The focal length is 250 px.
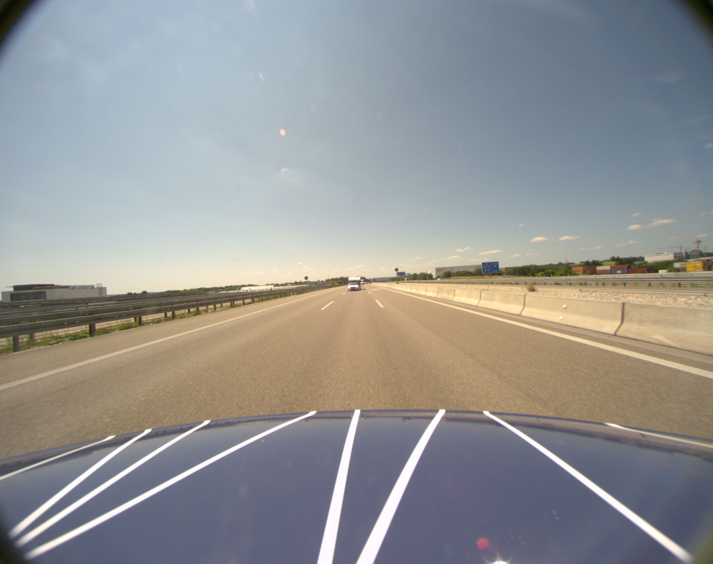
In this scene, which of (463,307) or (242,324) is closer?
(242,324)

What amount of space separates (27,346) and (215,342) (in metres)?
6.02

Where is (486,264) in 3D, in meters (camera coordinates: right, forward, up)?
(38.90, 75.52, 6.17)

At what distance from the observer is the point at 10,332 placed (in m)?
6.83

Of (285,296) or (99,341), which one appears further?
(285,296)

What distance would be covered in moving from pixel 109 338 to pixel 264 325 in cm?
520

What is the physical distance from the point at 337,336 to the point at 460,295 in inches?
415

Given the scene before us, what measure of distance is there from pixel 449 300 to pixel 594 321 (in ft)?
33.8

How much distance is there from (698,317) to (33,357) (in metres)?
15.0

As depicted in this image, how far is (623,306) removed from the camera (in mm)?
6541

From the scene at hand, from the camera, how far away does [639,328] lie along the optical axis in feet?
18.1

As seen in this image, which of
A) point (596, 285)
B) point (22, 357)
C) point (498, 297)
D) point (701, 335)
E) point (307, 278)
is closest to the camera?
point (701, 335)

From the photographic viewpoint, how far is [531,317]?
888 centimetres

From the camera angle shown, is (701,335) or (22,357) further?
(22,357)

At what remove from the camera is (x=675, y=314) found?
4948 mm

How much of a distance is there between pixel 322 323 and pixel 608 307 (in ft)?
28.6

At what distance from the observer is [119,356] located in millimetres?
6363

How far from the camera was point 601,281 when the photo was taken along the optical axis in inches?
1006

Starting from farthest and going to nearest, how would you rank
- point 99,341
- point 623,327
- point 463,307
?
point 463,307
point 99,341
point 623,327

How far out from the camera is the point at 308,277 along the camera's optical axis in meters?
51.8

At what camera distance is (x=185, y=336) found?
871cm

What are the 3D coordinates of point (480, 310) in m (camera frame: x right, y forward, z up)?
(6.02, 12.25, -1.24)

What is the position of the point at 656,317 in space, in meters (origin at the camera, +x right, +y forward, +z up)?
(6.21, 5.21, -0.68)
